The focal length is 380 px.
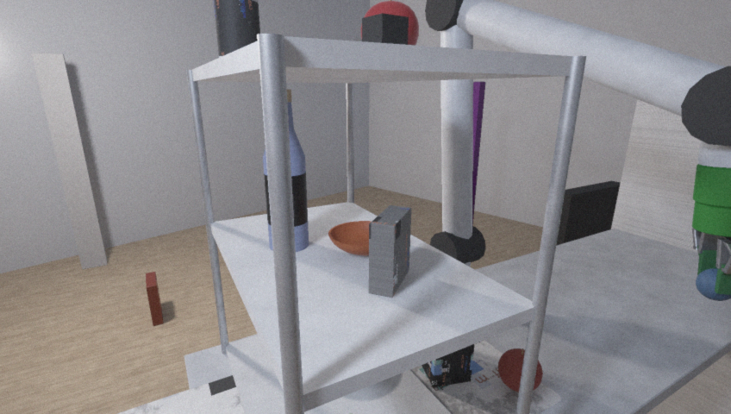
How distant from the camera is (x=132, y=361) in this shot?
195.6cm

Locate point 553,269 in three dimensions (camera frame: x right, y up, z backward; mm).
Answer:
(560, -186, -1137)

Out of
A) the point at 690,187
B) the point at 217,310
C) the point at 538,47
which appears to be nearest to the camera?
the point at 538,47

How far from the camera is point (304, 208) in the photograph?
0.564 m

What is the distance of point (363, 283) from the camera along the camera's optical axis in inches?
18.78

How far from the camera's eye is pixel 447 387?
2.242ft

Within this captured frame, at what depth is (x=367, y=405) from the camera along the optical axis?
622 mm

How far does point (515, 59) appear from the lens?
0.318 m

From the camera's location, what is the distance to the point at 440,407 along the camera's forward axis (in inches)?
24.39

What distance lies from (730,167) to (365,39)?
1.521ft

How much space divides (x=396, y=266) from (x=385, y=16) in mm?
262

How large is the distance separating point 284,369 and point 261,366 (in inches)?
18.96

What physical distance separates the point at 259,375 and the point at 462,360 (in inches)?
14.35

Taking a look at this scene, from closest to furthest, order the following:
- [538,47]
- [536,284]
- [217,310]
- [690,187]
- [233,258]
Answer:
[536,284] < [233,258] < [538,47] < [217,310] < [690,187]

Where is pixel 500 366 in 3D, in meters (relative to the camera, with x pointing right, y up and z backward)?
(0.238, -0.281, -0.676)

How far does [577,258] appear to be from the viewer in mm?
1214

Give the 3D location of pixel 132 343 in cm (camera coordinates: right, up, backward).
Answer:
(-127.6, -74.8, -209.5)

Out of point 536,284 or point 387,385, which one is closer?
point 536,284

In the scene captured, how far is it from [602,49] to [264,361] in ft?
2.506

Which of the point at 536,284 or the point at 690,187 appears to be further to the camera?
the point at 690,187

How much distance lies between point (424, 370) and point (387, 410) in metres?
0.133

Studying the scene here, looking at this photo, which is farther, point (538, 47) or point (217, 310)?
point (217, 310)

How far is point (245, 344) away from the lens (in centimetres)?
77.1
